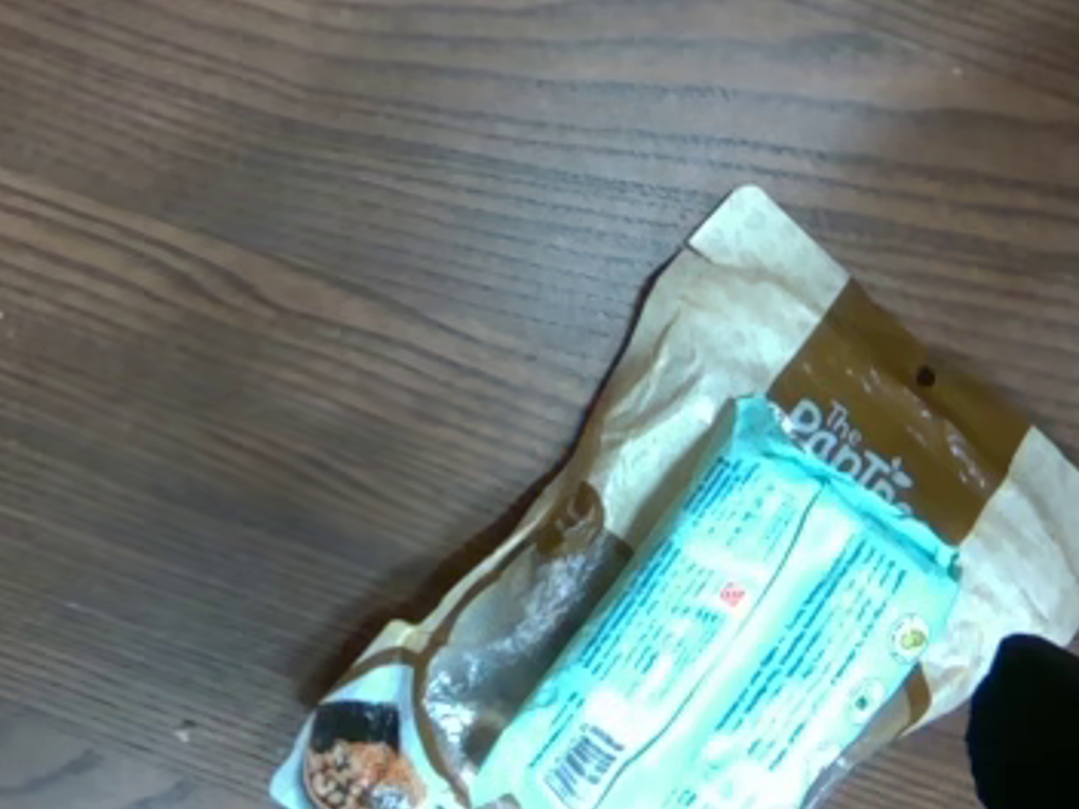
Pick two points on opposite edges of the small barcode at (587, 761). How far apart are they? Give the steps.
Physical size ≈ 2.1 cm
Opposite edges: (559, 801), (606, 736)
Size in the image = sqrt((606 - 559)^2 + (801 - 736)^2) = 80 px
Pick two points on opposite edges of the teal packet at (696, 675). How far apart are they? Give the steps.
Physical size ≈ 6.9 cm
Opposite edges: (599, 609), (829, 766)
Size in the image = sqrt((829 - 599)^2 + (766 - 609)^2) = 278 px
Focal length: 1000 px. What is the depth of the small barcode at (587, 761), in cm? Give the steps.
Depth = focal length * physical size / size in the image = 1000 * 2.1 / 80 = 26.2 cm
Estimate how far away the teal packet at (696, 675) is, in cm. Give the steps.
Depth = focal length * physical size / size in the image = 1000 * 6.9 / 278 = 24.8 cm
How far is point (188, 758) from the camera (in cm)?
30.7
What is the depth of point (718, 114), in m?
0.297
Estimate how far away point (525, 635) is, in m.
0.275
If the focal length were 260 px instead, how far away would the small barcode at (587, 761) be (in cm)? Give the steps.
Depth = focal length * physical size / size in the image = 260 * 2.1 / 80 = 6.8 cm
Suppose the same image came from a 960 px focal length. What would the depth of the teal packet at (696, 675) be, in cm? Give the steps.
Depth = focal length * physical size / size in the image = 960 * 6.9 / 278 = 23.8 cm
